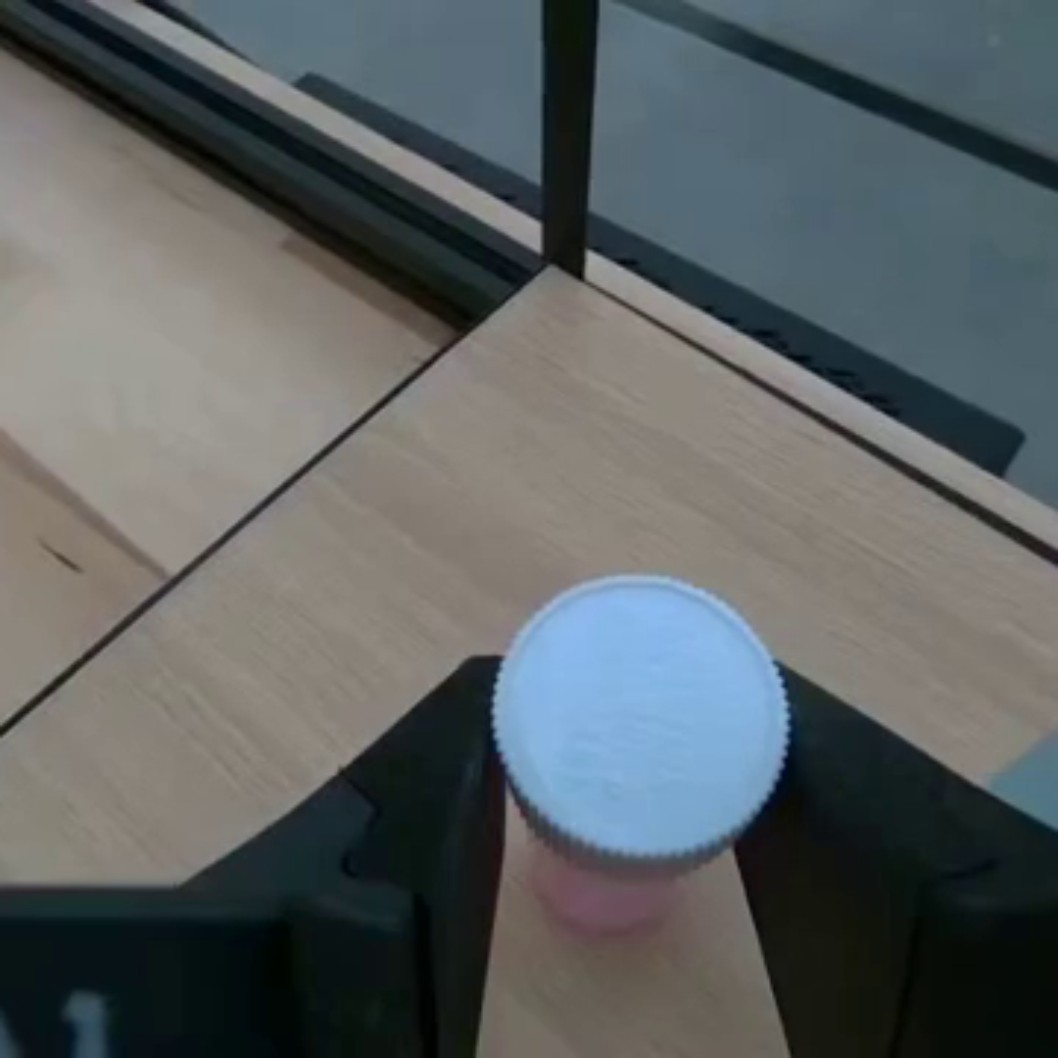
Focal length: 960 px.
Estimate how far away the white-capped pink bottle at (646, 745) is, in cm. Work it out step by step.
Real span ≈ 2.5 cm
Edges: (505, 781), (788, 711)
Span in pixels = sqrt((788 - 505)^2 + (781 - 711)^2) = 292 px
Distance from the camera = focal length * real span / span in pixels = 960 * 2.5 / 292 = 8.2 cm
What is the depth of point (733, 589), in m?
0.159
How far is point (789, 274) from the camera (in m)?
1.417
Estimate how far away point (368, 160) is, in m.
0.257
